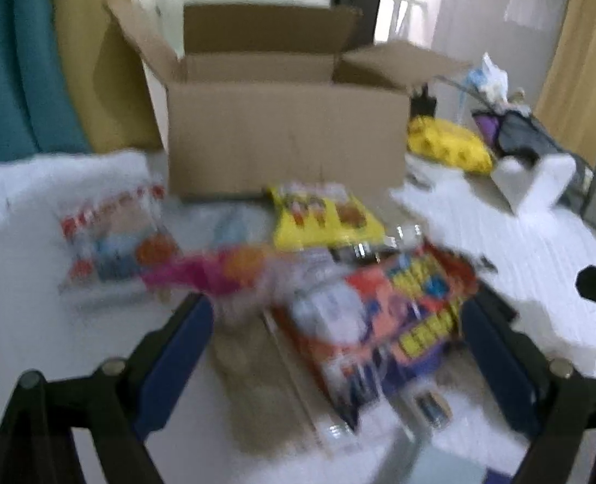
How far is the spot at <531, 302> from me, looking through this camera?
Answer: ~26.8 centimeters.
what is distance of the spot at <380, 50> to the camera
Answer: ~46.7 centimeters.
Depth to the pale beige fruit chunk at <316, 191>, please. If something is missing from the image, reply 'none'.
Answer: none
